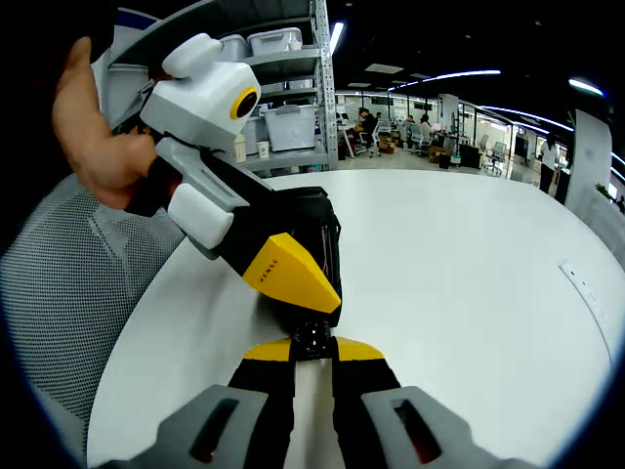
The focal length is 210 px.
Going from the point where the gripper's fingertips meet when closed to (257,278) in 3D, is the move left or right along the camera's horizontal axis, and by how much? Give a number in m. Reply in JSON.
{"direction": "left", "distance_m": 0.031}

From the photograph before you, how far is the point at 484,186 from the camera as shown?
1.366 ft

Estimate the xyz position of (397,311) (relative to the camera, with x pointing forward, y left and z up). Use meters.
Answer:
(0.152, -0.066, -0.057)

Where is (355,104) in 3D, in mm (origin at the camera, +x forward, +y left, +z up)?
(4809, -1103, 3840)

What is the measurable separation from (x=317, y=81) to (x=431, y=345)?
5.108ft

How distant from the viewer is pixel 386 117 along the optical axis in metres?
4.88

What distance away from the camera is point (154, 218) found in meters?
0.24

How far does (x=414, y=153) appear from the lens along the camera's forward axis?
4.34m

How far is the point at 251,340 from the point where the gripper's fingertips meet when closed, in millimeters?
57

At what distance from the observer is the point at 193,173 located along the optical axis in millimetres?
81

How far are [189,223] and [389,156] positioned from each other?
4680 mm

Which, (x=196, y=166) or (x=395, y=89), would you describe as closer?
(x=196, y=166)

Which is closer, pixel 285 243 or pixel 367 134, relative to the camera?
pixel 285 243

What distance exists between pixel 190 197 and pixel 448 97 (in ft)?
21.54

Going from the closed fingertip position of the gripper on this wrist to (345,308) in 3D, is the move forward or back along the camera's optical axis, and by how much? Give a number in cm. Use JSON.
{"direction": "forward", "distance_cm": 3.5}

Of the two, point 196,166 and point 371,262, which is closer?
point 196,166

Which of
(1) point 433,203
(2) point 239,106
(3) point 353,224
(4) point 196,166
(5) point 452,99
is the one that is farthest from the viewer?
(5) point 452,99

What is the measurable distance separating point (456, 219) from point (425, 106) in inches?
251.32

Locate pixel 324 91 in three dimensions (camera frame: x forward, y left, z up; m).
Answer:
(0.753, -0.036, 0.673)

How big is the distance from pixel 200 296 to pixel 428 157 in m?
4.97

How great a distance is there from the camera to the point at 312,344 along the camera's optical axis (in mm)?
110

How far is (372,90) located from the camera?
4.59 m

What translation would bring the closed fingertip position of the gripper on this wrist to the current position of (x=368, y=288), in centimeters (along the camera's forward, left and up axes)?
(5.1, -4.2, 1.9)

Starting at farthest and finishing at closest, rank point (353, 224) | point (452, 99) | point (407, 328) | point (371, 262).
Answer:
point (452, 99)
point (353, 224)
point (371, 262)
point (407, 328)

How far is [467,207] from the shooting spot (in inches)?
11.97

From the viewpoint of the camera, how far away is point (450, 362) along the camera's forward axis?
104mm

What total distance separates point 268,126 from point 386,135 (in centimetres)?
471.8
